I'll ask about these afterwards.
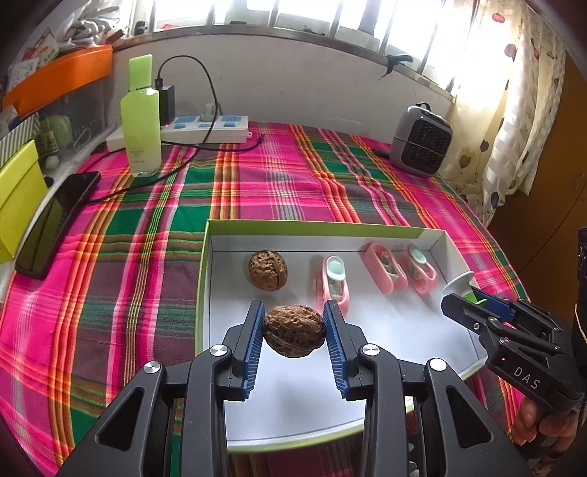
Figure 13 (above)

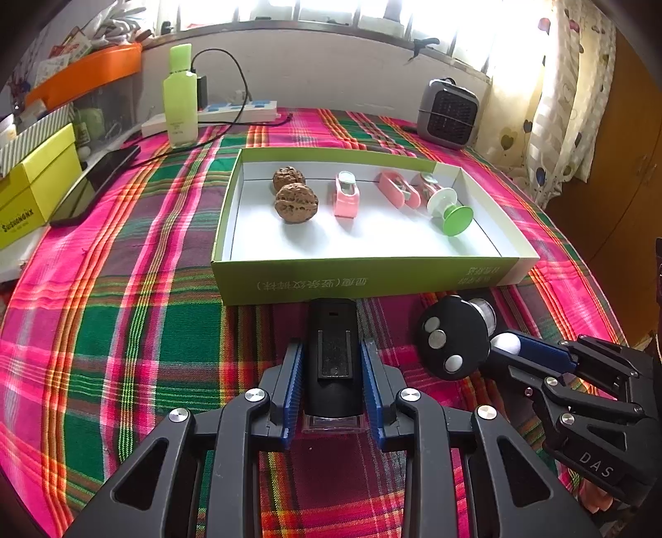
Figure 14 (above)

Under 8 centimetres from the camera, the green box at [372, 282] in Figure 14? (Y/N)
N
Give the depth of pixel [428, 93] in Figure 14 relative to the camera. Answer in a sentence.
The depth of pixel [428, 93] in Figure 14 is 35.0 centimetres.
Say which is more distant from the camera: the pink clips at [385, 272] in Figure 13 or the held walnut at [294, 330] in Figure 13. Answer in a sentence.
Of the pink clips at [385, 272] in Figure 13 and the held walnut at [294, 330] in Figure 13, the one with the larger depth is the pink clips.
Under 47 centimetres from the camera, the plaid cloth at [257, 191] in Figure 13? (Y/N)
Y
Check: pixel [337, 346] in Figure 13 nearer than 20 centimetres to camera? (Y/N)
Y
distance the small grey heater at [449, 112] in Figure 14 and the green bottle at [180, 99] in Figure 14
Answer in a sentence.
The distance from the small grey heater at [449, 112] in Figure 14 to the green bottle at [180, 99] in Figure 14 is 44.7 centimetres.
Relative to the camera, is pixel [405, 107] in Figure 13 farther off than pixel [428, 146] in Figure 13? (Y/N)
Y
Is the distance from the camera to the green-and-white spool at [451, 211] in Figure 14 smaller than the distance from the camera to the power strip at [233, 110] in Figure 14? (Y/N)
Y
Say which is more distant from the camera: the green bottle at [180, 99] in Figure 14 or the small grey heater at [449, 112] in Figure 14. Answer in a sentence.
Ranking the green bottle at [180, 99] in Figure 14 and the small grey heater at [449, 112] in Figure 14 by depth, the farther comes out as the small grey heater.
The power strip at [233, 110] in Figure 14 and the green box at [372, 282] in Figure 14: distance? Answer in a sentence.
The distance from the power strip at [233, 110] in Figure 14 to the green box at [372, 282] in Figure 14 is 39.2 centimetres.
